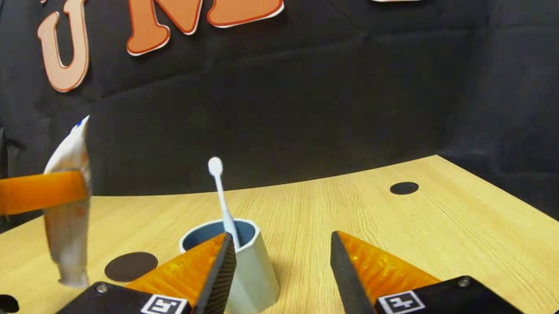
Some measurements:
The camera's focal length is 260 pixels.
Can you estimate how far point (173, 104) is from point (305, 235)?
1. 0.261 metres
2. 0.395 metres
2

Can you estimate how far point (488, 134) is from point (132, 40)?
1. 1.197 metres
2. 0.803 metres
2

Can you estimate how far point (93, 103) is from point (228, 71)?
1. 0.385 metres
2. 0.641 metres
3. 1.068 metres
1

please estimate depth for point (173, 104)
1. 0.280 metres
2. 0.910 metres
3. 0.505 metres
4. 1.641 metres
3

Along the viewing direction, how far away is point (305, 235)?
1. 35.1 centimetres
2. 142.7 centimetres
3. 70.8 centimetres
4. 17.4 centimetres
1

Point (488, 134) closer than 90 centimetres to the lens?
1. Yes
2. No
1

